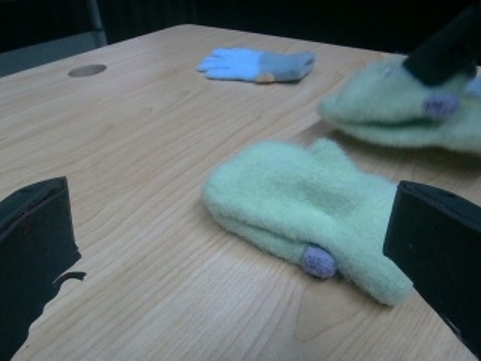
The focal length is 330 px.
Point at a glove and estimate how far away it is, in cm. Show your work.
Location: (232, 63)
Edge pixels: (202, 63), (312, 68)
Span in the image = sqrt((312 - 202)^2 + (68 - 63)^2) = 110 px
Real span: about 12.5 cm
Depth = focal length * real span / span in the image = 330 * 12.5 / 110 = 37.5 cm
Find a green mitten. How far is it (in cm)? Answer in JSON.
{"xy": [290, 196], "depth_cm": 16.4}
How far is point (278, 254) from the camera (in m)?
0.159
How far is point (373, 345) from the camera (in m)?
0.124
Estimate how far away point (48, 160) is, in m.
0.253
